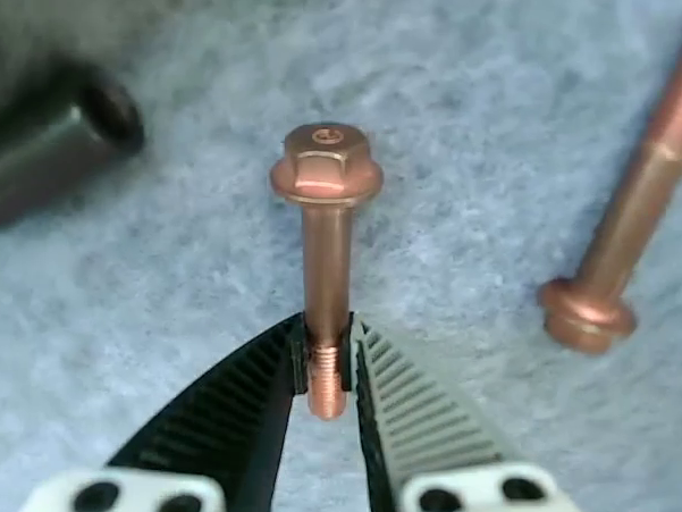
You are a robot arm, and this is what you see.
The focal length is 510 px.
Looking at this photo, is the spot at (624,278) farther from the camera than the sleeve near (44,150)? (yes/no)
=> Yes.
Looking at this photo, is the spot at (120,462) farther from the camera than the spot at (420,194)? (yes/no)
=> No.
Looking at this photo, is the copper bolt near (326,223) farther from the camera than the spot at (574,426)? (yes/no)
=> No.
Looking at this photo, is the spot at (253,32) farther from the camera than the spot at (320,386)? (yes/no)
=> No.
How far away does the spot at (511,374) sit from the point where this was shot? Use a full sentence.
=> From where the picture was taken, the spot at (511,374) is about 137 mm away.
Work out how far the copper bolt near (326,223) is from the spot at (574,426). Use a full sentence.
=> Measured point to point, the copper bolt near (326,223) and the spot at (574,426) are 104 mm apart.
